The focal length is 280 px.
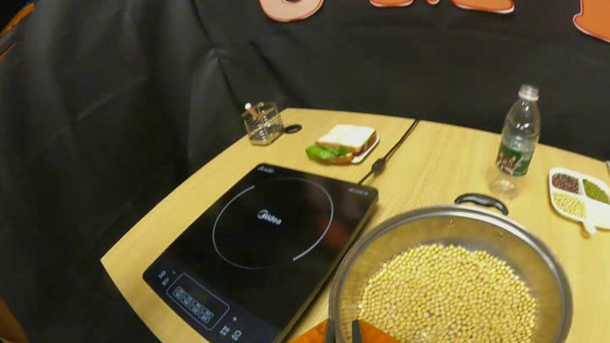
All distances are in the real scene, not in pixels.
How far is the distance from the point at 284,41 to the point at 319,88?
0.22m

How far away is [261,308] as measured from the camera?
0.27m

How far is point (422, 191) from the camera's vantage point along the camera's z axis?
1.511ft

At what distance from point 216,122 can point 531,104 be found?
3.487ft

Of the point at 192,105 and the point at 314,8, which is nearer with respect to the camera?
the point at 314,8

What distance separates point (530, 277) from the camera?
214 mm

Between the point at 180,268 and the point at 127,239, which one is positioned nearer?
the point at 180,268

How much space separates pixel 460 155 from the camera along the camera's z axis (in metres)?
0.54

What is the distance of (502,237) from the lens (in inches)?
10.06

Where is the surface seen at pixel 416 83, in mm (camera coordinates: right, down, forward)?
(295, -285, 675)

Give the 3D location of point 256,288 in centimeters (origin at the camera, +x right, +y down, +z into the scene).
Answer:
(-6.2, 15.8, 29.9)

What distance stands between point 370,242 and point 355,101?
24.92 inches

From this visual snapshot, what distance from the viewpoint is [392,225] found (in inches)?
12.14

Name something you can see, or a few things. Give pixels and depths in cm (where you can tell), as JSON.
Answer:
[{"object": "flat black induction cooktop", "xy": [265, 254], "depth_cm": 34.4}, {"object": "small clear glass jar", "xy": [263, 122]}, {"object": "little plate", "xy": [365, 153], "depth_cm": 58.3}, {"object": "round silver metal pot", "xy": [453, 301], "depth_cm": 24.6}, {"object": "clear plastic water bottle", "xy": [519, 140]}]

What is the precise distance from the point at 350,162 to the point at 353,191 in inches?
6.95

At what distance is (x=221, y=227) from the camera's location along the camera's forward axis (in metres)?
0.41

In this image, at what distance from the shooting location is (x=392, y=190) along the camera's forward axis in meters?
0.48

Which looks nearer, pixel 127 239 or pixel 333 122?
pixel 127 239
